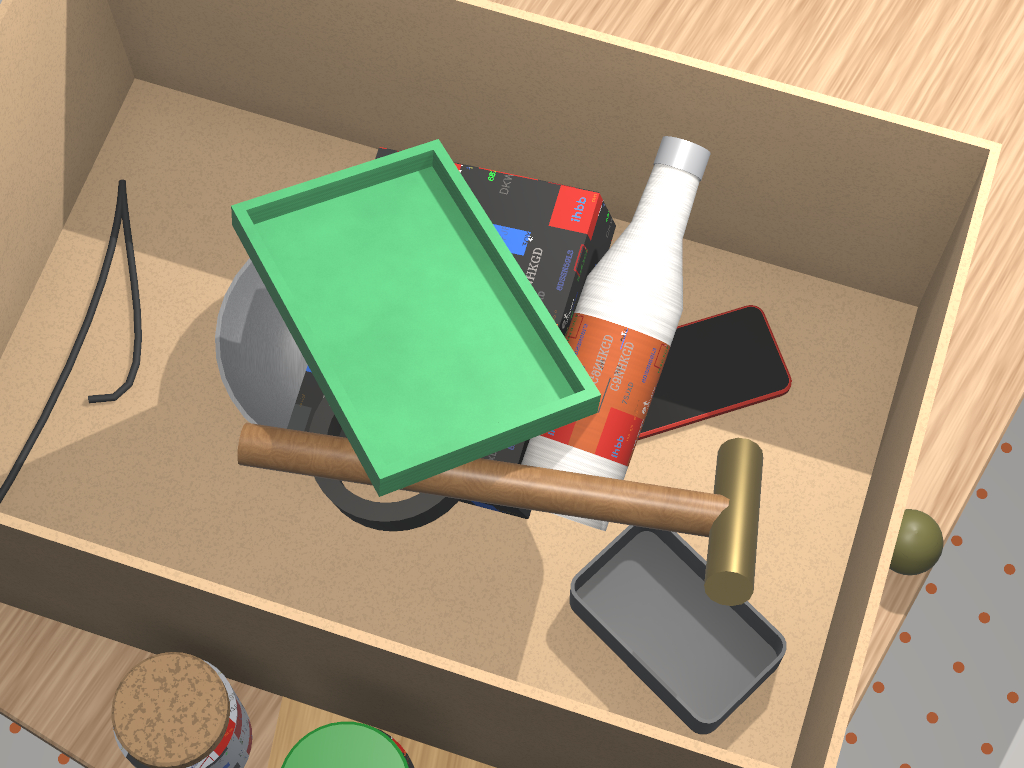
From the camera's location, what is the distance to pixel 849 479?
1.247 m

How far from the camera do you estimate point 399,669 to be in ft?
3.320

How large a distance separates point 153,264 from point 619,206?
329mm

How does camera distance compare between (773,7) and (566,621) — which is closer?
(566,621)

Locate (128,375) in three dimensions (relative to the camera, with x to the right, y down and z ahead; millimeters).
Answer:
(-261, -6, 1273)

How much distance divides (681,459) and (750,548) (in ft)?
0.751

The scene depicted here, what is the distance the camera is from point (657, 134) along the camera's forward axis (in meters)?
1.202

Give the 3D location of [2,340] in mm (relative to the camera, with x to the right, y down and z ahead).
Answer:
(-348, -30, 1278)

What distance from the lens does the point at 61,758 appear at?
178.5 centimetres

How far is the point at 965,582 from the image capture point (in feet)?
6.062

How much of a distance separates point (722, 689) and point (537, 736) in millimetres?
182

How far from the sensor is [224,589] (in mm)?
994

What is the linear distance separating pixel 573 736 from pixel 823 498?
0.304 metres

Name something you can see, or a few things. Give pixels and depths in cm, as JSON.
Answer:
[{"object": "bottle", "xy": [628, 323], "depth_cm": 107.3}, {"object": "jar", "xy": [180, 715], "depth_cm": 109.4}]

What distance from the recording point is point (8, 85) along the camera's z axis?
1169mm

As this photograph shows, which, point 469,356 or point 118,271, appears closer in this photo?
point 469,356

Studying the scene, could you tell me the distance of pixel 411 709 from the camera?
3.603 feet

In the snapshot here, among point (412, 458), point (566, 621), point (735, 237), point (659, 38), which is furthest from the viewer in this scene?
point (659, 38)
